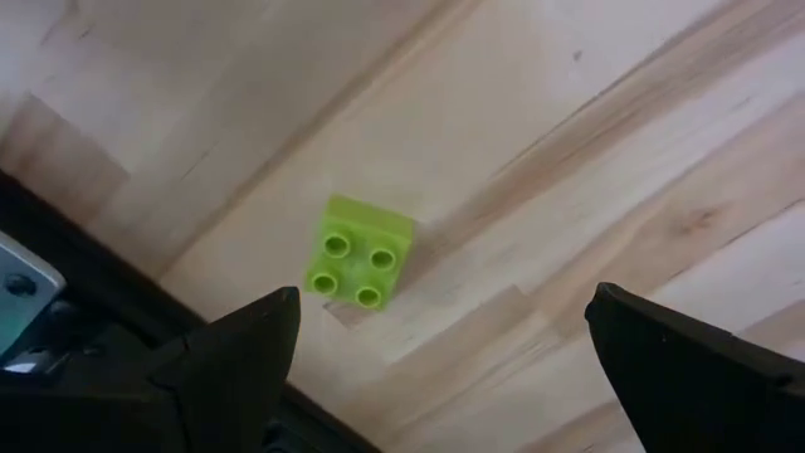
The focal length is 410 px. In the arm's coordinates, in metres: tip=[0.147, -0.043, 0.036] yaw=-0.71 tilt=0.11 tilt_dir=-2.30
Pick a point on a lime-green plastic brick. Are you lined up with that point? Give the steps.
Lime-green plastic brick: at (365, 239)
Spot straight below the gripper: (433, 220)
Offset right in the picture ~ -0.024 m
Offset up in the picture ~ 0.002 m
Picture right, in the arm's axes = (cos(yaw), sin(yaw)) = (cos(-0.71), sin(-0.71)) = (0.758, -0.652)
Picture up, in the arm's axes = (-sin(yaw), cos(yaw)) = (0.652, 0.758)
Move = offset right * picture right + offset up * picture up = -0.024 * (0.758, -0.652) + 0.002 * (0.652, 0.758) = (-0.017, 0.017) m
Goal = tip + move = (0.147, -0.043) + (-0.017, 0.017) = (0.130, -0.026) m
Distance to move = sqrt((-0.017)**2 + 0.017**2) = 0.024 m
Lined up (within 0.02 m)? 0.024 >= 0.02, so no
